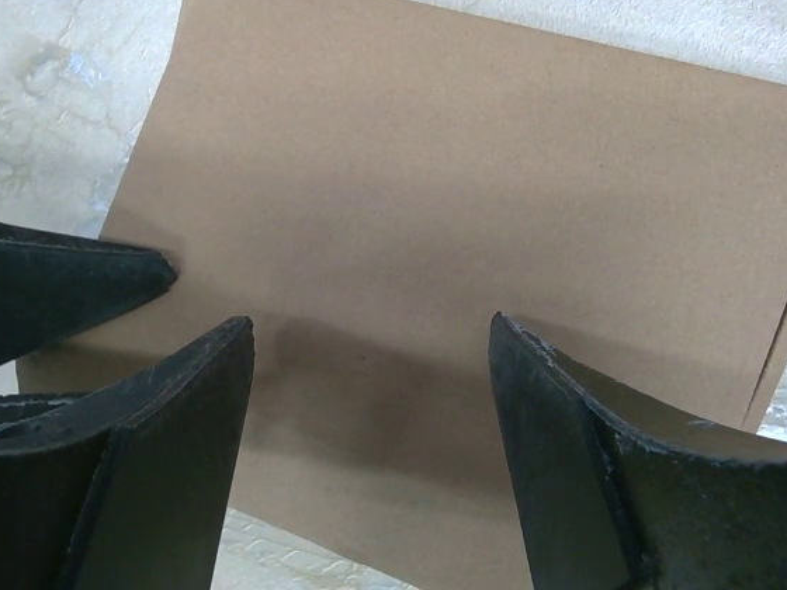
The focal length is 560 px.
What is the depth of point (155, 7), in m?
0.228
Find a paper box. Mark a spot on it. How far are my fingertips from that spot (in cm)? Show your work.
Where the fingertips would meet: at (368, 328), depth ≈ 14.9 cm
Paper box: at (367, 172), depth ≈ 15.9 cm
Forward = object depth - fingertip depth = 15.9 - 14.9 = 1.0 cm
Right of the fingertips ≈ 0.0 cm
Down from the fingertips ≈ -4.4 cm
Total distance = √(forward² + right² + down²) = √(1.0² + 0.0² + (-4.4)²) = 4.5 cm
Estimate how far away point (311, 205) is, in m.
0.162
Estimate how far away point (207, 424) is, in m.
0.109
